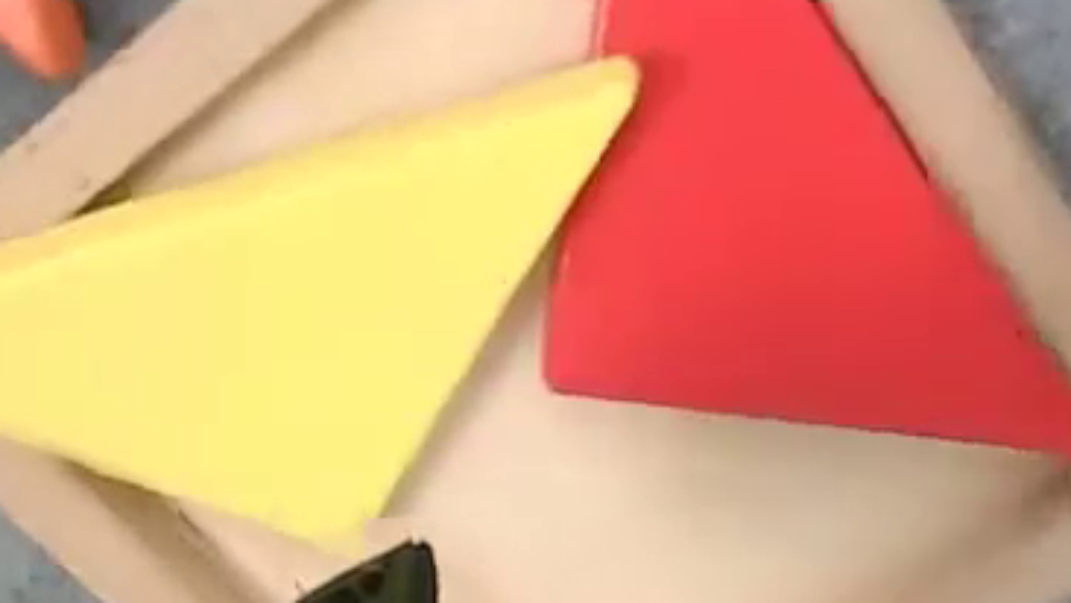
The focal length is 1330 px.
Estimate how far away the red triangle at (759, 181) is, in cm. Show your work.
Actual span ≈ 4.5 cm
Edges: (545, 324), (881, 101)
Span in the image = sqrt((881 - 545)^2 + (324 - 101)^2) = 403 px
Distance from the camera = focal length * actual span / span in the image = 1330 * 4.5 / 403 = 14.9 cm
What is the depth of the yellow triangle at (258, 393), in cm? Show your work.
Actual span ≈ 4.6 cm
Edges: (196, 185), (303, 541)
Span in the image = sqrt((303 - 196)^2 + (541 - 185)^2) = 372 px
Distance from the camera = focal length * actual span / span in the image = 1330 * 4.6 / 372 = 16.4 cm
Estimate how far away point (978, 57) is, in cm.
15.4
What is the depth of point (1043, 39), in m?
0.153
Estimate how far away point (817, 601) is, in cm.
17.8
